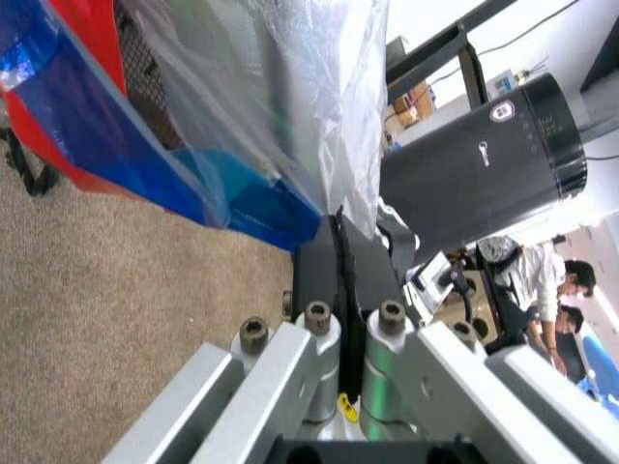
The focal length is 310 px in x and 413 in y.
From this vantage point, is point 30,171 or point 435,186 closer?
point 30,171

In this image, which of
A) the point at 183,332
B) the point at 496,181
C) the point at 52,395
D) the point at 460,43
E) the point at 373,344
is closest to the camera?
the point at 373,344

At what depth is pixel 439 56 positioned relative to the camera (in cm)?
105.1

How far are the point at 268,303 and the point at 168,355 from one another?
0.265 metres

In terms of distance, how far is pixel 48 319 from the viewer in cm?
33.5

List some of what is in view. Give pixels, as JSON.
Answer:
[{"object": "garbage bag", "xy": [319, 116]}]

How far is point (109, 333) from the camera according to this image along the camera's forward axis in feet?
1.269

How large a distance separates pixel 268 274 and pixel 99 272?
0.367 metres

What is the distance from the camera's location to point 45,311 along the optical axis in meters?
0.335

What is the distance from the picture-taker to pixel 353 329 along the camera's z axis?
98mm

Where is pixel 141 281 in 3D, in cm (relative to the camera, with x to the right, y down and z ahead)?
(-23.6, 5.0, 44.3)

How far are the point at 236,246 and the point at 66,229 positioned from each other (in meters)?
0.310

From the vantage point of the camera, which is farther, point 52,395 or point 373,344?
point 52,395

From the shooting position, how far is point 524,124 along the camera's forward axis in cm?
62.8

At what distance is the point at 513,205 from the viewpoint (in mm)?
642

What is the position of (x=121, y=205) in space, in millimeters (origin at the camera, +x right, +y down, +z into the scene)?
(-267, -32, 446)

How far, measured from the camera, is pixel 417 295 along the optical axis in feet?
0.877

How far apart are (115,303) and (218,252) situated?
21.0 centimetres
